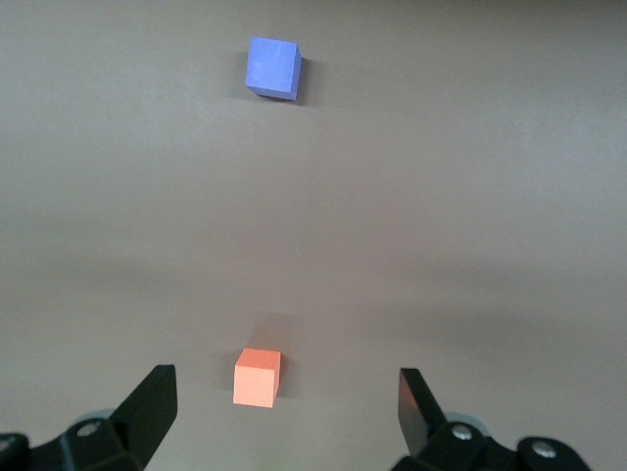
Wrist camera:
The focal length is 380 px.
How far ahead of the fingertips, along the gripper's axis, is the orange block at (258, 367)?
The orange block at (258, 367): 0.389 meters.
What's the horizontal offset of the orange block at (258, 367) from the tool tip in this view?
0.073 meters left, roughly.
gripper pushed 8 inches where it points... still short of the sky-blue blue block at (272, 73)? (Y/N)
Y.
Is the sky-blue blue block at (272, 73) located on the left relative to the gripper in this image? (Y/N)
Y.
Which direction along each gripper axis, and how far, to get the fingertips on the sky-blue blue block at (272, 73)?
Shift 0.041 meters left, 0.230 meters up and 0.346 meters forward.
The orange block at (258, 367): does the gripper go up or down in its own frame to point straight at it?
In the tool frame, pointing straight at the orange block at (258, 367) requires the gripper to move down.
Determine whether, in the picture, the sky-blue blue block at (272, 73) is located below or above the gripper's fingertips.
The sky-blue blue block at (272, 73) appears above the gripper's fingertips in the picture.
